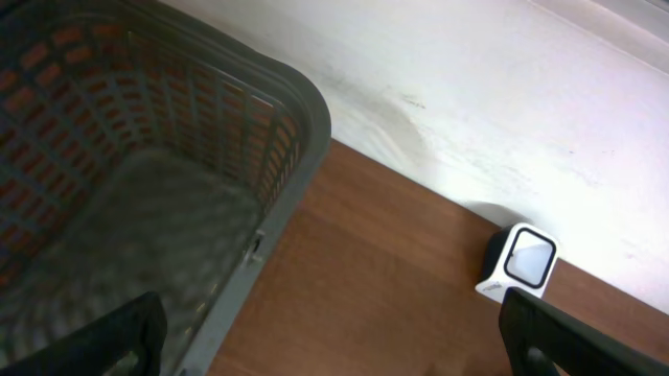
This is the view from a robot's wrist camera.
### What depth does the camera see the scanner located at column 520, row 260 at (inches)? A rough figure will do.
21 in

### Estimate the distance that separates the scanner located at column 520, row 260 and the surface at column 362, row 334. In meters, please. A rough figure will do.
0.28 m

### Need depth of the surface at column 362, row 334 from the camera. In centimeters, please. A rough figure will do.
52 cm

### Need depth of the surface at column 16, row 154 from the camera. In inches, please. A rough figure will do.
14 in

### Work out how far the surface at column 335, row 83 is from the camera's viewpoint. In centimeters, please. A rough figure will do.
53 cm

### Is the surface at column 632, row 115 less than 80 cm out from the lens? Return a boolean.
true

